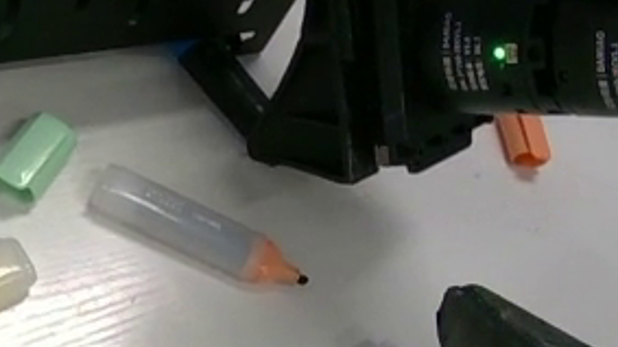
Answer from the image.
[request] The green cap @ x=33, y=158: how wide (centimetres)?
[reply] 2.1 centimetres
[request] Kindly provide the distance between the orange cap @ x=525, y=136 and the green cap @ x=33, y=158. Give it in centimetres.
[reply] 29.1 centimetres
[request] Which is closer to where the photo was taken from, the green cap @ x=33, y=158 or the orange cap @ x=525, y=136?
[reply] The green cap
